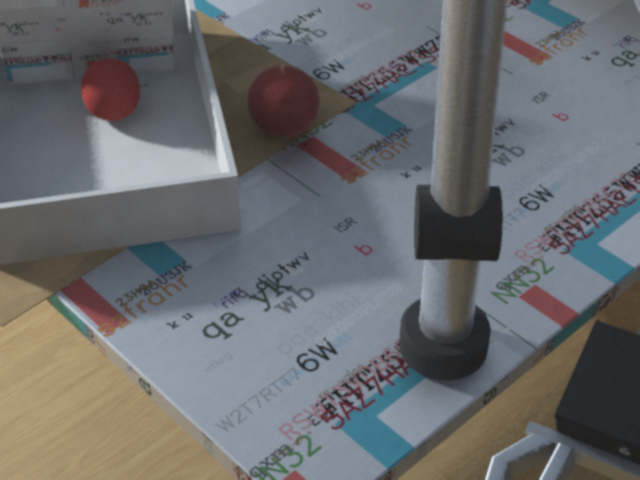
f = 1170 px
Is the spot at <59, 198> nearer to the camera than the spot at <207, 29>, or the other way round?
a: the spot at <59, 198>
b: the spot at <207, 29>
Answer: a
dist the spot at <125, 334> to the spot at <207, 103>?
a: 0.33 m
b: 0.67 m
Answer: a
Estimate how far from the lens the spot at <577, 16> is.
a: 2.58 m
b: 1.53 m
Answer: b
